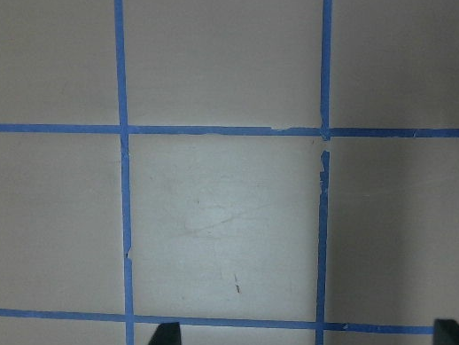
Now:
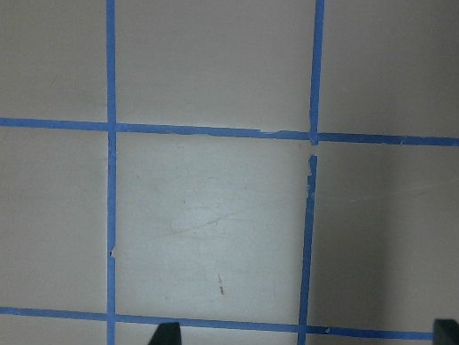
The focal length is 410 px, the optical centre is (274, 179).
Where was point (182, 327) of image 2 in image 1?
[199, 327]
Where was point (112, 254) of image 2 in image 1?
[128, 256]
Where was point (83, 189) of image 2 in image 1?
[98, 192]
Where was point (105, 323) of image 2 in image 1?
[123, 324]
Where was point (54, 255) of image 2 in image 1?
[71, 258]
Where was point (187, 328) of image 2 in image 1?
[204, 327]
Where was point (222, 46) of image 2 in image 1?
[231, 45]
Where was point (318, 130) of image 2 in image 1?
[330, 126]
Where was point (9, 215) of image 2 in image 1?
[26, 220]
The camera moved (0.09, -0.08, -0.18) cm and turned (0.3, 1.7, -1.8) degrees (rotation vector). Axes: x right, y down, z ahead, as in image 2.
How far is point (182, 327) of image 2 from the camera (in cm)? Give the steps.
In image 1: (199, 327)
Lens distortion: small
Corrected for the turn = (199, 327) rotated by (-0.3, -1.7, 1.8) degrees = (182, 328)
Shift in y = 328 - 327 = 1 px, too small to triangulate
Depth: about 51.2 cm
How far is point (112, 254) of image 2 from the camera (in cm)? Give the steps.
In image 1: (128, 256)
Lens distortion: small
Corrected for the turn = (128, 256) rotated by (-0.3, -1.7, 1.8) degrees = (112, 254)
Shift in x = 112 - 112 = 0 px, too small to triangulate
Depth: about 50.2 cm
